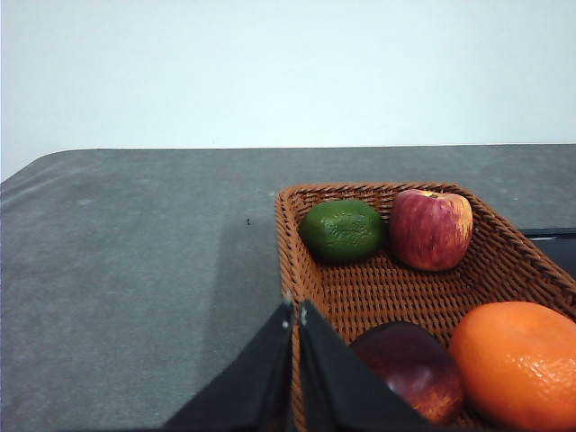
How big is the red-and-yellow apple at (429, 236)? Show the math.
Physical size ≈ 6.6 cm
Edge pixels: (426, 269), (434, 193)
Size in the image = √((434 - 426)² + (269 - 193)²) = 76 px
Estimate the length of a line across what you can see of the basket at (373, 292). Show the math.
Physical size ≈ 20.0 cm
Edge pixels: (280, 264), (556, 264)
Size in the image = 556 - 280 = 276 px
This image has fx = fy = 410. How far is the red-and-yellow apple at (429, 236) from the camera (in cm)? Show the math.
Depth = focal length · physical size / size in the image = 410 · 6.6 / 76 = 35.6 cm
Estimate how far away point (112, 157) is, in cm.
68.4
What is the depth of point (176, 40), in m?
0.661
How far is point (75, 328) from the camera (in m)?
0.317
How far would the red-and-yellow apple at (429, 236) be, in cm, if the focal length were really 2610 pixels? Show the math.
Depth = focal length · physical size / size in the image = 2610 · 6.6 / 76 = 226.7 cm
